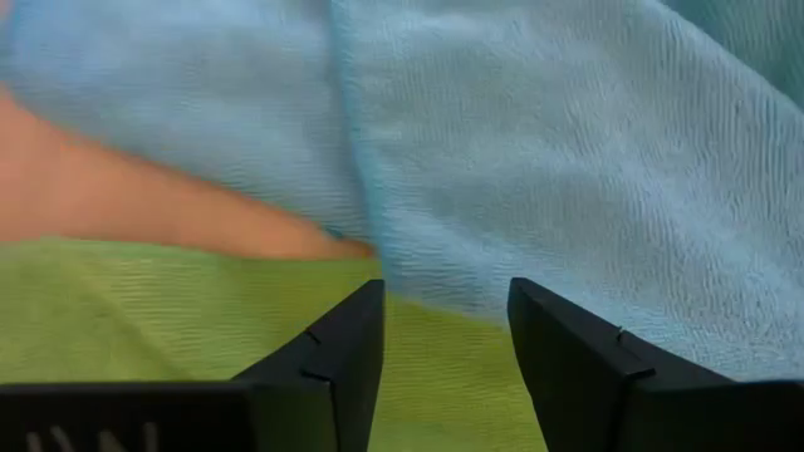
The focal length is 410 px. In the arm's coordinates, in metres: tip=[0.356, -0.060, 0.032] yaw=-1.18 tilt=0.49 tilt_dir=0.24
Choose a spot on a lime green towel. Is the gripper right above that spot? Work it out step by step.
Lime green towel: at (189, 328)
Going straight down, the gripper lands at: (433, 298)
Gap right in the picture ≈ -0.077 m
Gap up in the picture ≈ -0.009 m
Picture right, in the arm's axes = (cos(yaw), sin(yaw)) = (cos(-1.18), sin(-1.18)) = (0.381, -0.925)
Picture up, in the arm's axes = (-sin(yaw), cos(yaw)) = (0.925, 0.381)
Move = gap right × picture right + gap up × picture up = -0.077 × (0.381, -0.925) + (-0.009) × (0.925, 0.381) = (-0.038, 0.068) m
Target = tip + move = (0.356, -0.060) + (-0.038, 0.068) = (0.318, 0.008) m
Length of the move = √((-0.038)² + 0.068²) = 0.078 m
Lined up (within 0.02 m)? 0.078 ≥ 0.02, so no
